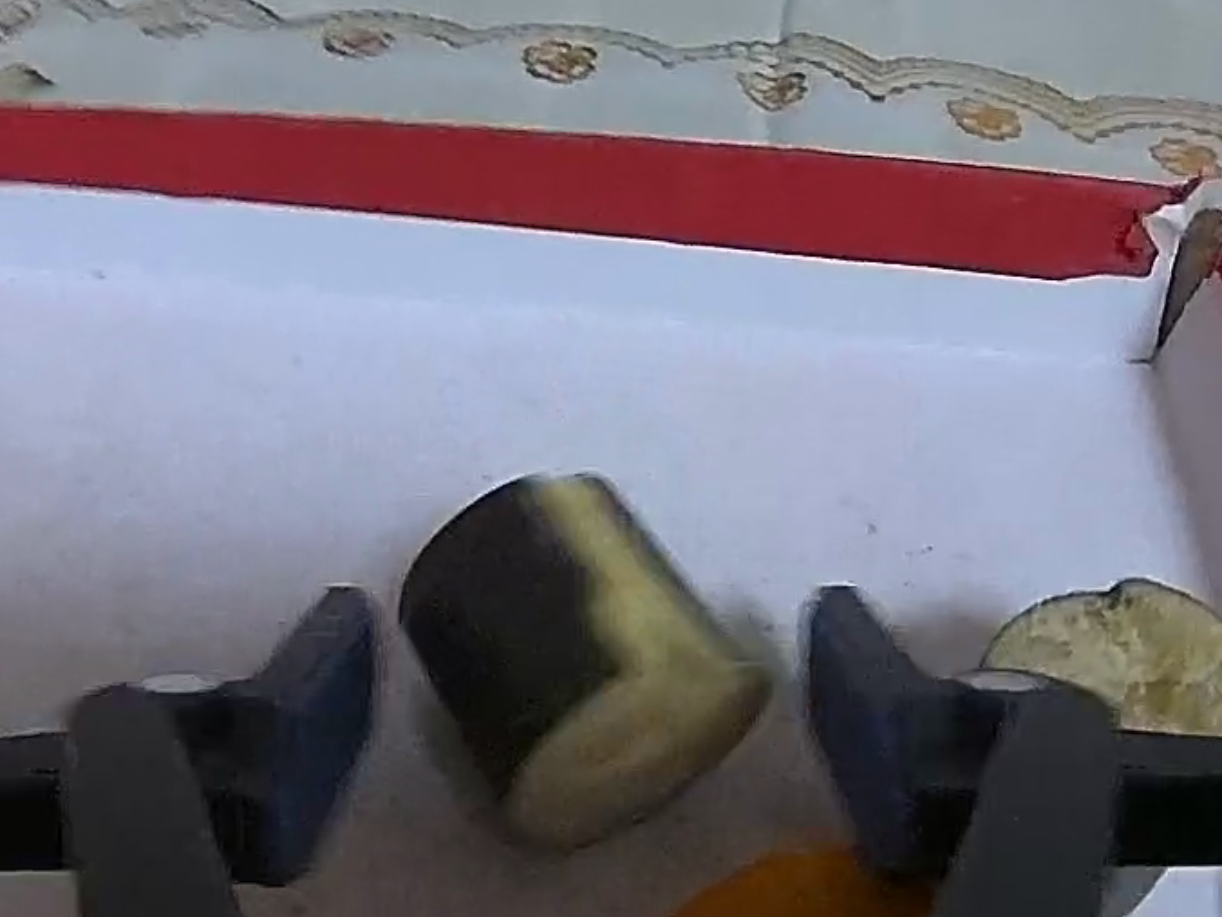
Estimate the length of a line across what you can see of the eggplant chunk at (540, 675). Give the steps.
Actual size ≈ 2.9 cm
Endpoints: (458, 740), (676, 569)
Size in the image = √((676 - 458)² + (740 - 569)²) = 277 px
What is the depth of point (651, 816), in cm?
15.6
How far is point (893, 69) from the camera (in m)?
0.33
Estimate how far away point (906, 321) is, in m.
0.23
